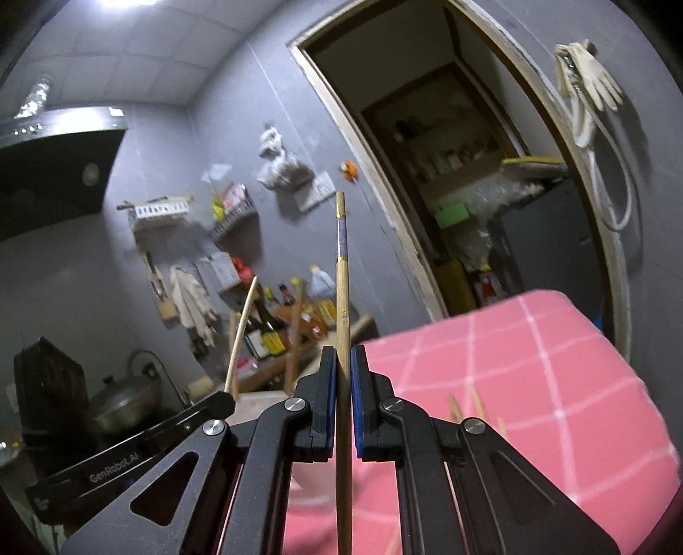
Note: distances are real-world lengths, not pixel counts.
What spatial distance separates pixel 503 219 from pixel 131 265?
152.7 centimetres

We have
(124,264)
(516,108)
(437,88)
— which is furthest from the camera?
(437,88)

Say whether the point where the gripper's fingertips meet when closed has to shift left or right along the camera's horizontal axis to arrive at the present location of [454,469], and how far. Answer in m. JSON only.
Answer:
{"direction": "right", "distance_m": 0.032}

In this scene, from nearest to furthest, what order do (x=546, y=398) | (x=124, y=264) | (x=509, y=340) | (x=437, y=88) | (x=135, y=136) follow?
(x=546, y=398) → (x=509, y=340) → (x=124, y=264) → (x=135, y=136) → (x=437, y=88)

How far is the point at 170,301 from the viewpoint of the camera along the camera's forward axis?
0.860 metres

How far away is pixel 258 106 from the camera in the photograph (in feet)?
3.100

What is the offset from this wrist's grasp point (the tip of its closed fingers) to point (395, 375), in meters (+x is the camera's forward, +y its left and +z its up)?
(0.276, -0.092, -0.112)

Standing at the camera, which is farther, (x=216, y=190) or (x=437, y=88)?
(x=437, y=88)

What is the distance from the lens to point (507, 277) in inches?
55.38

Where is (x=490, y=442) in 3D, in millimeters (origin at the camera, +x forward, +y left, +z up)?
(54, -42, -43)

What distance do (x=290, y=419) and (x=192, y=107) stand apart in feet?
5.889

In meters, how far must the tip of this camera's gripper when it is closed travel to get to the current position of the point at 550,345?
0.305

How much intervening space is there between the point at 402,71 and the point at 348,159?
4.851 ft

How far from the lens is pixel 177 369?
0.798m

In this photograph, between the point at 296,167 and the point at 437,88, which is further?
the point at 437,88

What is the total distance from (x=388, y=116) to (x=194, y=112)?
4.989ft

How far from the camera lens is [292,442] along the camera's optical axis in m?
0.065

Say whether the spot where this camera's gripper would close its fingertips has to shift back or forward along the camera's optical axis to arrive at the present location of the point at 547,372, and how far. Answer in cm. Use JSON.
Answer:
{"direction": "forward", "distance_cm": 9.1}

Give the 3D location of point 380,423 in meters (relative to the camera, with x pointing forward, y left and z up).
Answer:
(0.072, -0.013, -0.042)

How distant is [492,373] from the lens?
0.936 feet

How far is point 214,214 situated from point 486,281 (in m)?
1.689

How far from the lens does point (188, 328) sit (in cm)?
89.4

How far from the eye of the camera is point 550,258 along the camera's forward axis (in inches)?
34.57

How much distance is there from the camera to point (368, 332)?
0.990 metres

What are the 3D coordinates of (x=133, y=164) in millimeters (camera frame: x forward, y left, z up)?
(837, 949, 557)

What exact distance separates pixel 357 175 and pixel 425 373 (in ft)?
2.326

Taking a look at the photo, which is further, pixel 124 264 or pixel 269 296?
pixel 269 296
